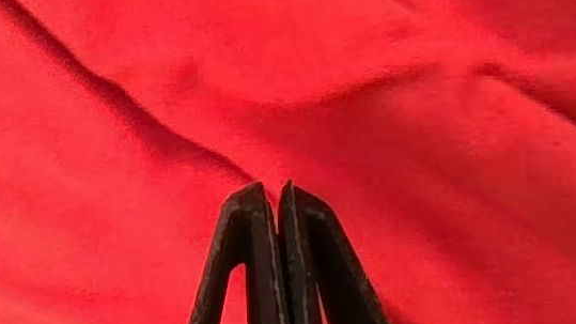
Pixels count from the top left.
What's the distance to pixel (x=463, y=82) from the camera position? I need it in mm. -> Roughly 117mm
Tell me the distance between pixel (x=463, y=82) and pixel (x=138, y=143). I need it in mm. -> Roughly 64mm
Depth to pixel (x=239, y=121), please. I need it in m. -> Roughly 0.132m
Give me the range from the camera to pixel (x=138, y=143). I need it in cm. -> Roughly 14.0cm
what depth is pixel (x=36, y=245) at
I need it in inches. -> Roughly 5.8in
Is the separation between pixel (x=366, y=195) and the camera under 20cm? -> Yes
